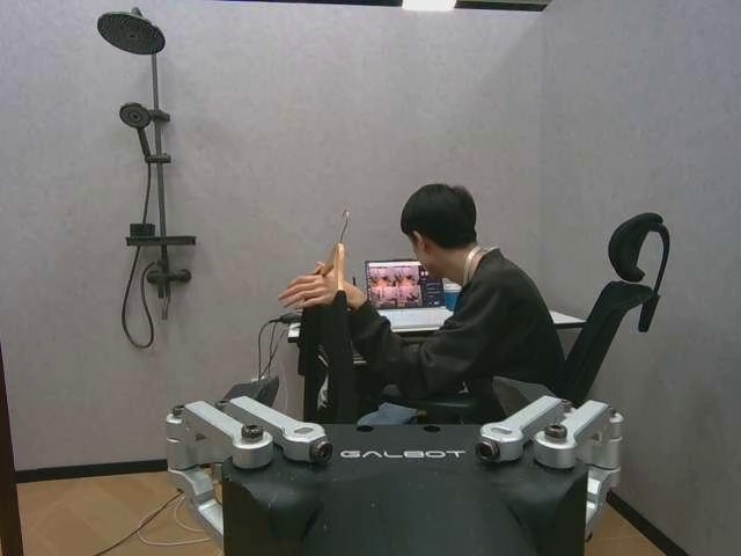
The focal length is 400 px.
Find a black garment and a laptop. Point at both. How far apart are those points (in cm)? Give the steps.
Black garment: pixel (500, 330), depth: about 92.5 cm
Laptop: pixel (402, 290), depth: about 175.1 cm
Difference across the image: about 17.2 cm
Depth difference = 175.1 - 92.5 = 82.6 cm
Total distance = sqrt(difference across the image^2 + depth difference^2) = sqrt(17.2^2 + 82.6^2) = 84.4 cm
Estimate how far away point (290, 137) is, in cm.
180.5
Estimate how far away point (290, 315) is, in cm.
166.2
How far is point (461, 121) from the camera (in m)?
1.908
